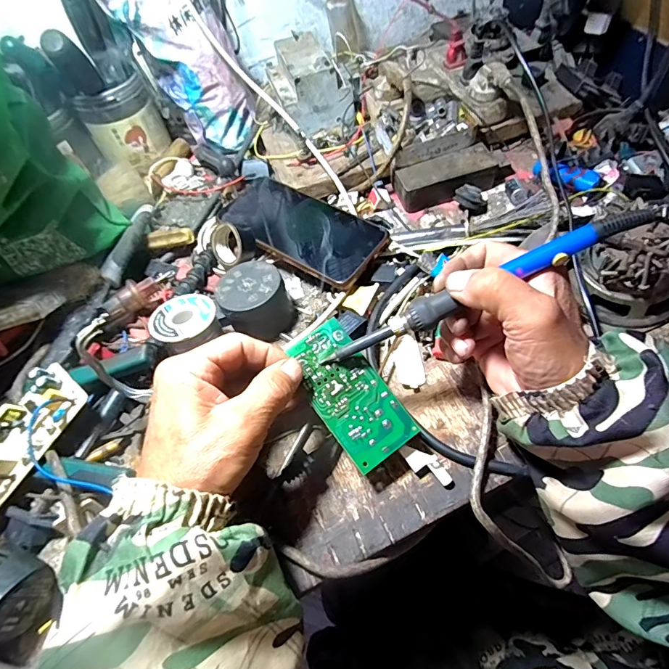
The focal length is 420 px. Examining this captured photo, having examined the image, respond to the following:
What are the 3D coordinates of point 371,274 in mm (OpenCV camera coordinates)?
(36, -55, 394)

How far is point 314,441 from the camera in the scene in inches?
12.79

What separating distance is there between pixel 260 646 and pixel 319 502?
0.311 ft

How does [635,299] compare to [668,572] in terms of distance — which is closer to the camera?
[668,572]

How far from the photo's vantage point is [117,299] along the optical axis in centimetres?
39.4

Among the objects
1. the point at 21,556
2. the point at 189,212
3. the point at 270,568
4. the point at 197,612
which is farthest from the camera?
the point at 189,212

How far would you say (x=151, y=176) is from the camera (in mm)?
507

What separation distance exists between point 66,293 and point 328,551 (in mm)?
303

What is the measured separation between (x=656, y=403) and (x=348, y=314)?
0.232 meters

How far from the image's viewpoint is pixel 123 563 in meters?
0.201

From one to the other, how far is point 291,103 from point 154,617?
476 millimetres

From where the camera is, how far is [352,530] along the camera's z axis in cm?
28.3

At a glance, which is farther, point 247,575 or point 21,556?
point 21,556

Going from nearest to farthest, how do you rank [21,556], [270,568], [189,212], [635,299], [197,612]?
[197,612]
[270,568]
[21,556]
[635,299]
[189,212]

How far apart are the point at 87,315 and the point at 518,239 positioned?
1.293ft

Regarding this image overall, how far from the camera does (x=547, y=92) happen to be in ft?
1.665

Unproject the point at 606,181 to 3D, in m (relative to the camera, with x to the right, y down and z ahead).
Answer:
(0.282, -0.157, 0.424)

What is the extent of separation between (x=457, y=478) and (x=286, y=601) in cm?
14.0

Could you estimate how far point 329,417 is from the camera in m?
0.288

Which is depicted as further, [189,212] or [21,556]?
[189,212]

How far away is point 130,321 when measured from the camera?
41.0 centimetres

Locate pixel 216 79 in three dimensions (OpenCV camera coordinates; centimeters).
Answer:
(-12.5, -27.3, 47.7)

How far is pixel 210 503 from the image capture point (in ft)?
0.732
